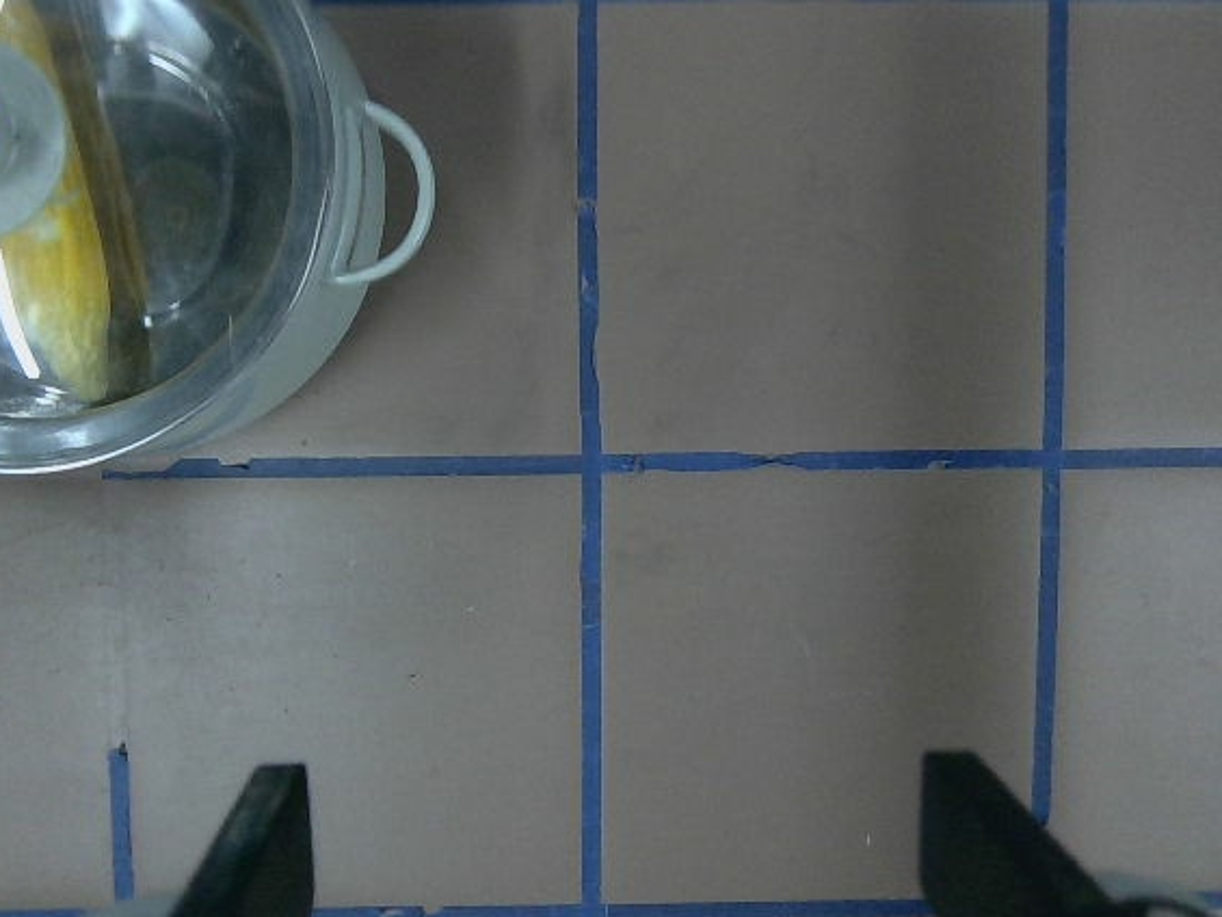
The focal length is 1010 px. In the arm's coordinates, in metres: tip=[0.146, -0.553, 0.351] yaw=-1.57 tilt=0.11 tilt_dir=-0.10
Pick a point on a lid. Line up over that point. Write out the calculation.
Lid: pixel (27, 122)
Spot straight below the gripper: (554, 524)
Offset right in the image ≈ -0.176 m
Offset up in the image ≈ 0.158 m
Image right, in the arm's axes = (cos(yaw), sin(yaw)) = (cos(-1.57), sin(-1.57)) = (0.001, -1.000)
Image up, in the arm's axes = (-sin(yaw), cos(yaw)) = (1.000, 0.001)
Move = offset right · image right + offset up · image up = -0.176 · (0.001, -1.000) + 0.158 · (1.000, 0.001) = (0.158, 0.176) m
Goal = tip + move = (0.146, -0.553) + (0.158, 0.176) = (0.304, -0.377) m
Distance to move = √(0.158² + 0.176²) = 0.237 m
Lined up before moving (within 0.02 m)? 0.237 ≥ 0.02, so no
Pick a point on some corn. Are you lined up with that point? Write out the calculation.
Corn: pixel (57, 262)
Spot straight below the gripper: (554, 524)
Offset right in the image ≈ -0.196 m
Offset up in the image ≈ 0.121 m
Image right, in the arm's axes = (cos(yaw), sin(yaw)) = (cos(-1.57), sin(-1.57)) = (0.001, -1.000)
Image up, in the arm's axes = (-sin(yaw), cos(yaw)) = (1.000, 0.001)
Move = offset right · image right + offset up · image up = -0.196 · (0.001, -1.000) + 0.121 · (1.000, 0.001) = (0.121, 0.196) m
Goal = tip + move = (0.146, -0.553) + (0.121, 0.196) = (0.267, -0.357) m
Distance to move = √(0.121² + 0.196²) = 0.230 m
Lined up (within 0.02 m)? 0.230 ≥ 0.02, so no
